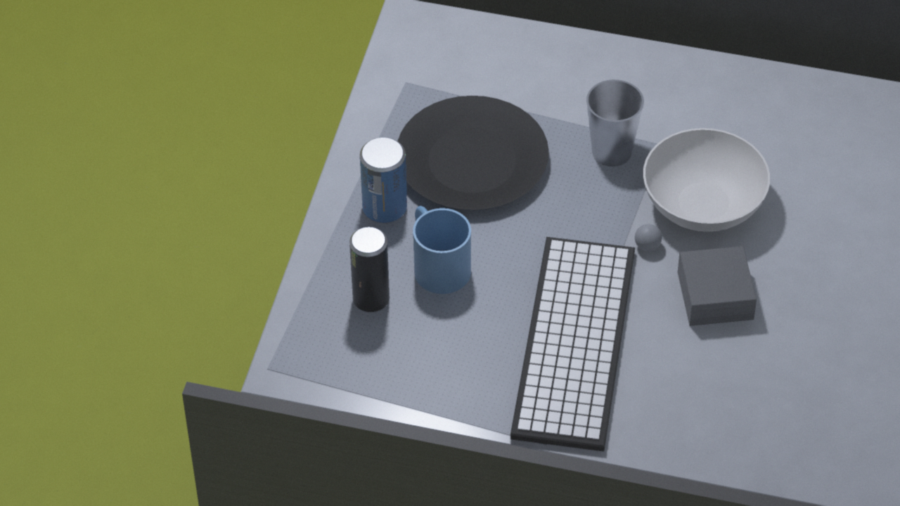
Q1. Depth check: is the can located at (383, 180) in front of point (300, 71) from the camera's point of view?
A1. yes

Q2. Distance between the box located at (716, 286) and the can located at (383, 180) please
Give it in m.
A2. 0.50 meters

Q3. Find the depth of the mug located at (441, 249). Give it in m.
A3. 3.68 meters

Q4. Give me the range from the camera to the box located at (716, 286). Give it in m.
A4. 3.58 meters

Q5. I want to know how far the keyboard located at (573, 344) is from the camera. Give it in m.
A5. 3.56 meters

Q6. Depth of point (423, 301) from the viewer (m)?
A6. 3.63 meters

